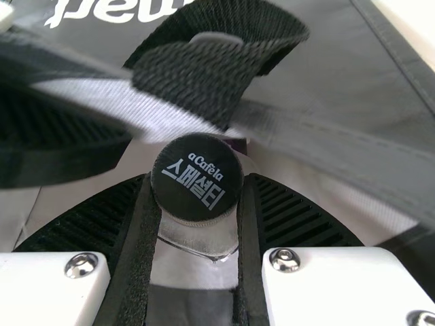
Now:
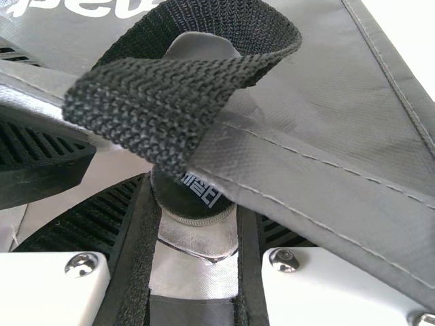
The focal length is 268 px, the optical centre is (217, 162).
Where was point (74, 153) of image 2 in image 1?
[113, 139]
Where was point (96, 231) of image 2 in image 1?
on the gripper
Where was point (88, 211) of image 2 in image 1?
on the gripper
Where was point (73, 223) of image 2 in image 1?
on the gripper
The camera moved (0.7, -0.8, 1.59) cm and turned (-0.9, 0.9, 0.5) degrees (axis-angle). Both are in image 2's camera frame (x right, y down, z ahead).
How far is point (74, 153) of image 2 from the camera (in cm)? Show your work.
Match in image 1: (113, 139)
Lens distortion: small
Without the rotation = (113, 139) rotated by (0.9, -0.9, -0.5) degrees = (108, 136)
Shift in x = 108 - 74 = 34 px
Pixels from centre = 108 - 217 = -109 px
Depth = (focal length * move right - pixels from centre * move ahead) / shift = (268 * 0.7 - (-109) * 1.59) / 34 = (187.6 - (-173.31)) / 34 = 360.91 / 34 = 10.6 cm
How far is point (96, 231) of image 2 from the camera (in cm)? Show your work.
Match in image 1: it moves with the camera, so can't triangulate
Estimated depth: about 8.1 cm
